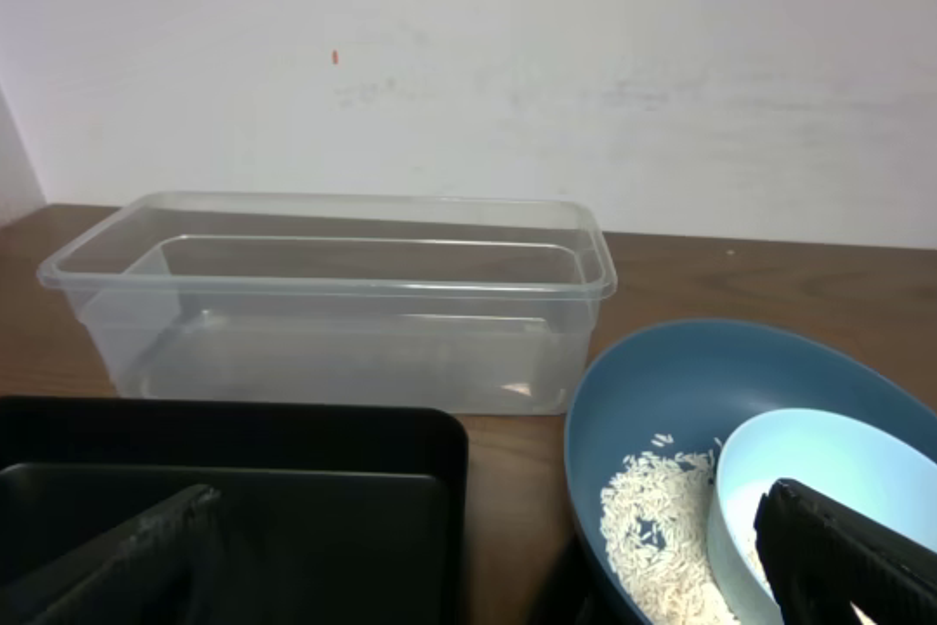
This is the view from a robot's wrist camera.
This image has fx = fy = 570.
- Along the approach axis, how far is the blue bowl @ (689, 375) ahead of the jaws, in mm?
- ~203 millimetres
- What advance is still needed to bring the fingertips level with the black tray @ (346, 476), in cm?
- ~17.2 centimetres
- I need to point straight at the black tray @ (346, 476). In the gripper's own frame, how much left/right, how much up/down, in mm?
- 83 millimetres left / 148 millimetres down
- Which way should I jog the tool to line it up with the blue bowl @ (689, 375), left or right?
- right
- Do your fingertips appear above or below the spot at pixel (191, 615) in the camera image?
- above
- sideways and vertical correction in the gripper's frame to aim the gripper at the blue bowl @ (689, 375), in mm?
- 111 millimetres right / 101 millimetres down
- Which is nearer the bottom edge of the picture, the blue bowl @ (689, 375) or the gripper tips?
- the gripper tips
